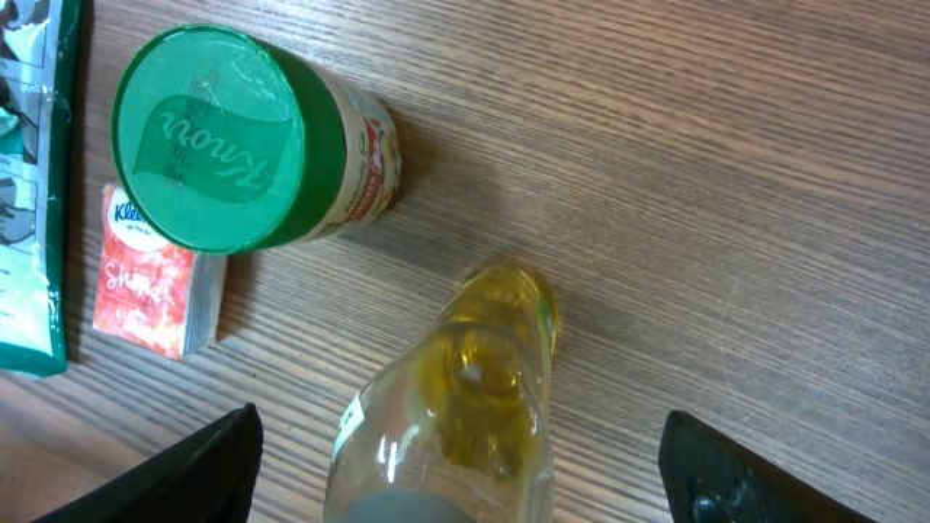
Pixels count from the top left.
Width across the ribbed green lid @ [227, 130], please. About 7 cm across.
